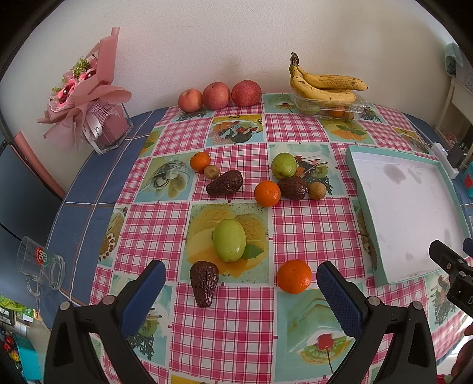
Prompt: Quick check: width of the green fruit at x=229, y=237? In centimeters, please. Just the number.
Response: 3.9

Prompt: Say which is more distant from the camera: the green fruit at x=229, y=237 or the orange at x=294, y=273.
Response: green fruit

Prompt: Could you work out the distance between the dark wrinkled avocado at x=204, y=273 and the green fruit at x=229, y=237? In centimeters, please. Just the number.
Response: 5.0

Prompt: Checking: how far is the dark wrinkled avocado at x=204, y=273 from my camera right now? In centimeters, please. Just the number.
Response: 18.7

